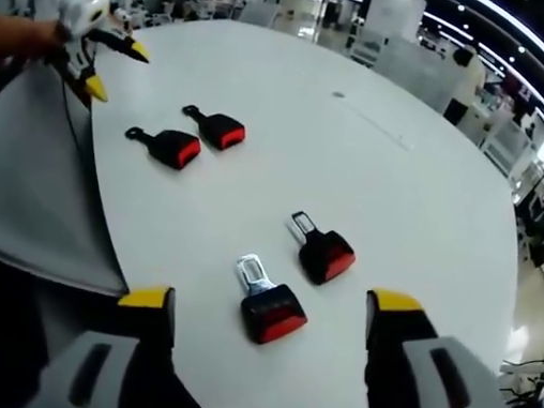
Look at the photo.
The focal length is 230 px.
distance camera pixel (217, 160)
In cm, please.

Roughly 31.7 centimeters.

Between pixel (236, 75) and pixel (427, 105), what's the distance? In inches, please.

It's about 34.9 inches.

